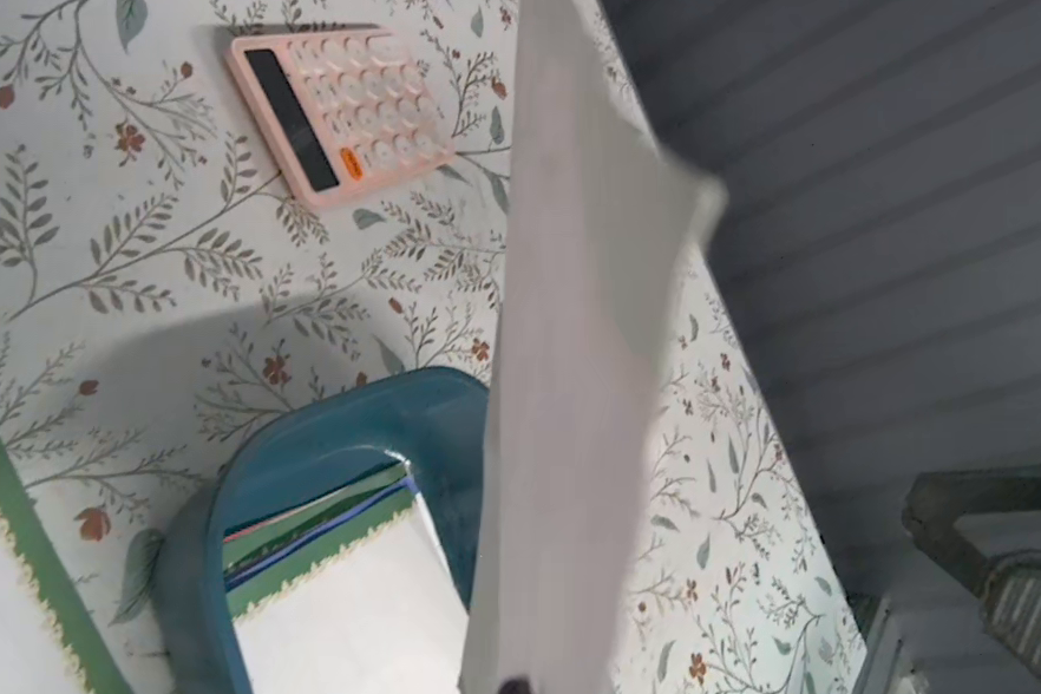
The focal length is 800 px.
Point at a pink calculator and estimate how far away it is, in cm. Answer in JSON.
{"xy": [336, 90], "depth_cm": 43.0}
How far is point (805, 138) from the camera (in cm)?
75.9
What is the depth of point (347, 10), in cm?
48.1
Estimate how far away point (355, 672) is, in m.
0.32
